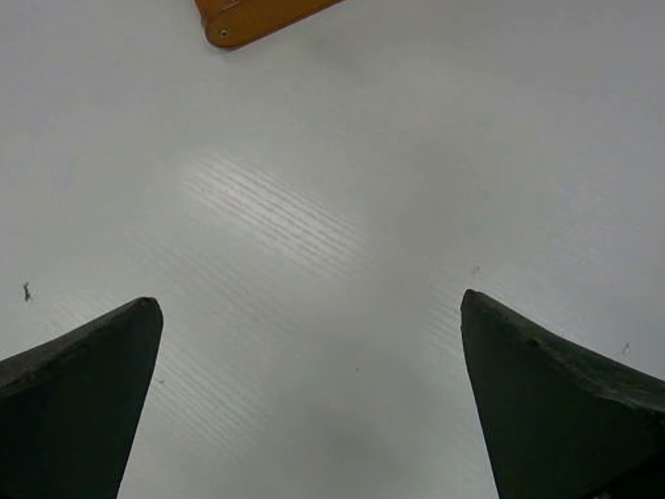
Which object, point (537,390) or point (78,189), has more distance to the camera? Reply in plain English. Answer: Of point (537,390) and point (78,189), the more distant from the viewpoint is point (78,189).
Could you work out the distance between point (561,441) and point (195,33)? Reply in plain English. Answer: The vector from point (561,441) to point (195,33) has a length of 36.0cm.
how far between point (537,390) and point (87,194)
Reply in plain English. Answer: The estimated distance from point (87,194) to point (537,390) is 33.3cm.
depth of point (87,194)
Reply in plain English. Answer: The distance from the camera to point (87,194) comes out to 35.1cm.
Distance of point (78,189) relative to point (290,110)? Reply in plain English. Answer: Point (290,110) and point (78,189) are 15.6cm apart.
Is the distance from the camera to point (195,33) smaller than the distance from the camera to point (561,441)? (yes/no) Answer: no
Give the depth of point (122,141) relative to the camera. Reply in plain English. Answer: In camera coordinates, point (122,141) has a depth of 35.5cm.
